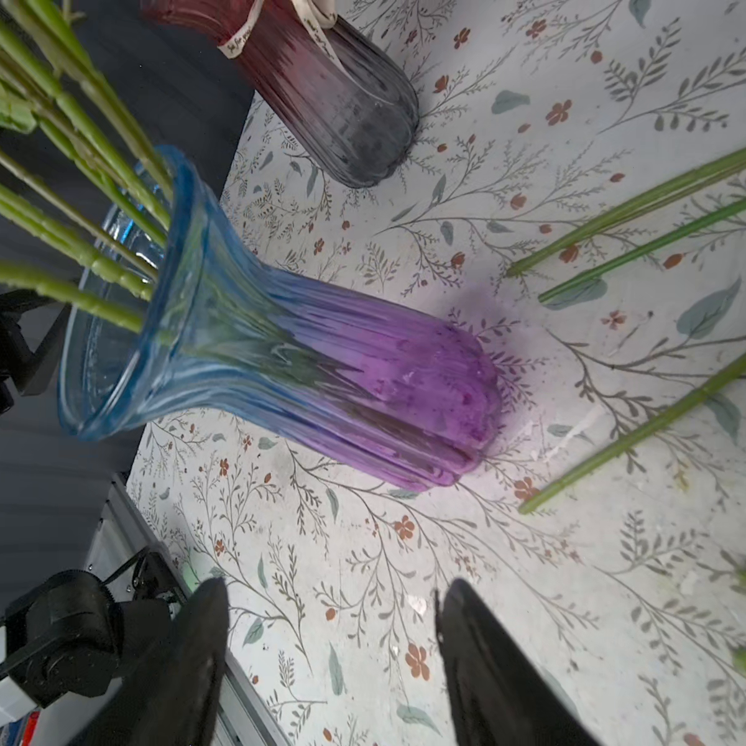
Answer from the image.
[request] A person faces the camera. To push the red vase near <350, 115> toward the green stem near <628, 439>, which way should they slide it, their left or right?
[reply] Left
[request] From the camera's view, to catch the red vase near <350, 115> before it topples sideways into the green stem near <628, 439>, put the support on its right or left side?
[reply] Right
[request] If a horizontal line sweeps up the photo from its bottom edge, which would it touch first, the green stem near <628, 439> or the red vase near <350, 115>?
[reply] The green stem
